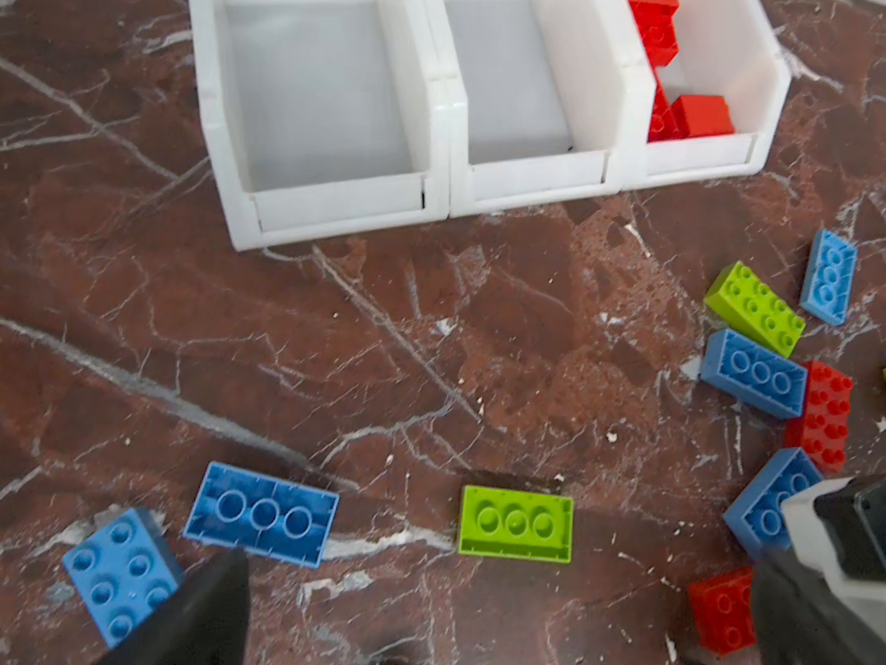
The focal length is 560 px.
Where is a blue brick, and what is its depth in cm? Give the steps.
Pixel: (252, 511)
Edges: (196, 498), (328, 533)
Size in the image = √((328 − 196)² + (533 − 498)²) = 137 px
Physical size ≈ 6.6 cm
Depth = focal length × physical size ÷ size in the image = 560 × 6.6 ÷ 137 = 27.0 cm
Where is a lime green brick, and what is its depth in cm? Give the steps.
Pixel: (515, 525)
Edges: (460, 519), (572, 529)
Size in the image = √((572 − 460)² + (529 − 519)²) = 112 px
Physical size ≈ 6.4 cm
Depth = focal length × physical size ÷ size in the image = 560 × 6.4 ÷ 112 = 32.0 cm
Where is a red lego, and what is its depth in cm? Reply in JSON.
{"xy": [718, 597], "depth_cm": 31.5}
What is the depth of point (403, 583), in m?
0.296
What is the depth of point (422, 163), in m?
0.337
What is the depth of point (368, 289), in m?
0.338
